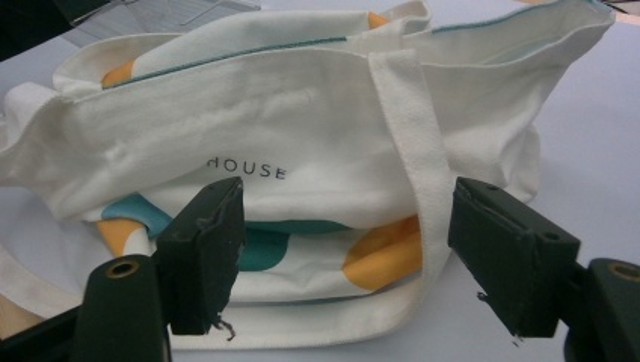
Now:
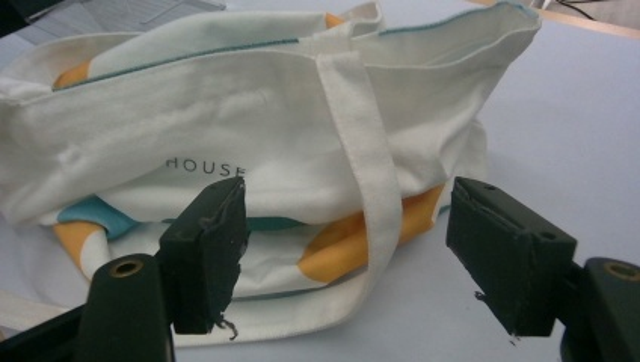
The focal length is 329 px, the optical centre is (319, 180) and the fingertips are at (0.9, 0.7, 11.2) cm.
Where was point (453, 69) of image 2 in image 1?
[513, 68]
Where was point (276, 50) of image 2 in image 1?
[325, 48]
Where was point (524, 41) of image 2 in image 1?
[593, 38]
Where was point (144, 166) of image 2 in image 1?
[186, 165]
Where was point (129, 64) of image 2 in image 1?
[172, 63]
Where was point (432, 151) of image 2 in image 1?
[491, 155]
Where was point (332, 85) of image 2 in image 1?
[385, 84]
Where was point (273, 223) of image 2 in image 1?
[317, 227]
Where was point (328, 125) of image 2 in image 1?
[377, 126]
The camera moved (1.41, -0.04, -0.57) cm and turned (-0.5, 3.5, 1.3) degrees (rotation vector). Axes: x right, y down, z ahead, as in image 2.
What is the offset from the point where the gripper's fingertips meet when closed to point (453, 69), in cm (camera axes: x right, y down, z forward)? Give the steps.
Match in image 1: (513, 68)
Lens distortion: small
Without the rotation = (513, 68) rotated by (0.5, -3.5, -1.3) degrees = (485, 65)
Shift in x = 485 - 453 = 32 px
Pixels from centre = 485 - 319 = 166 px
Depth = (focal length * move right - pixels from centre * move ahead) / shift = (329 * 1.41 - 166 * (-0.57)) / 32 = (463.89 - (-94.62)) / 32 = 558.51 / 32 = 17.5 cm
Right of the camera = (x - centre x) * depth / focal length = (453 - 319) * 17.5 / 329 = 7.1 cm
Down from the camera = (y - centre y) * depth / focal length = (69 - 180) * 17.5 / 329 = -5.9 cm
Offset = (right, down, depth) - fingertips = (7.1, -5.9, 17.5) - (0.9, 0.7, 11.2) = (6.2, -6.6, 6.3) cm
Between the fingers? no
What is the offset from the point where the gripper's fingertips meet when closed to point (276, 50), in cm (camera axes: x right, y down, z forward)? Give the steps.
Match in image 1: (325, 48)
Lens distortion: small
Without the rotation = (325, 48) rotated by (0.5, -3.5, -1.3) degrees = (302, 45)
Shift in x = 302 - 276 = 26 px
Pixels from centre = 302 - 319 = -17 px
Depth = (focal length * move right - pixels from centre * move ahead) / shift = (329 * 1.41 - (-17) * (-0.57)) / 26 = (463.89 - 9.69) / 26 = 454.2 / 26 = 17.5 cm
Right of the camera = (x - centre x) * depth / focal length = (276 - 319) * 17.5 / 329 = -2.3 cm
Down from the camera = (y - centre y) * depth / focal length = (50 - 180) * 17.5 / 329 = -6.9 cm
Offset = (right, down, depth) - fingertips = (-2.3, -6.9, 17.5) - (0.9, 0.7, 11.2) = (-3.2, -7.6, 6.3) cm
Between the fingers? no
